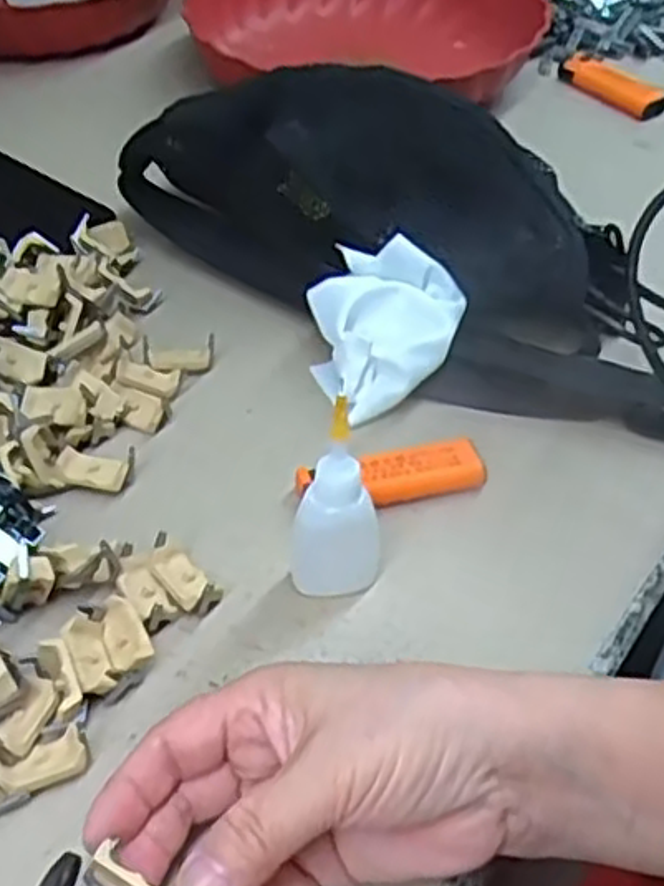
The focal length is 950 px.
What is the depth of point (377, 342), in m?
0.43
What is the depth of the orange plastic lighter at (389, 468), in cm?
42.1
